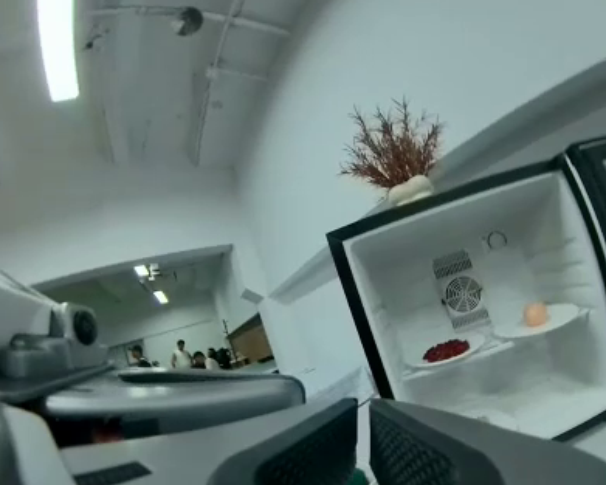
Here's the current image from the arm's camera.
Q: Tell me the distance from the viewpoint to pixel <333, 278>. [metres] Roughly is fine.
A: 1.6
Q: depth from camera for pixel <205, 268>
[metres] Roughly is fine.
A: 5.6
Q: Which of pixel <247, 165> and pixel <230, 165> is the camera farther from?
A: pixel <230, 165>
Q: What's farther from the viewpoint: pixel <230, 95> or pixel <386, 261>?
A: pixel <230, 95>
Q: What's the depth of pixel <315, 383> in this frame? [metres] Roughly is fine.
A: 1.2
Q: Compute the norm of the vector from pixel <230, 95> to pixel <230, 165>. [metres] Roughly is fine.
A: 1.0
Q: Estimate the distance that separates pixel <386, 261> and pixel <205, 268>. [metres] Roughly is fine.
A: 5.7
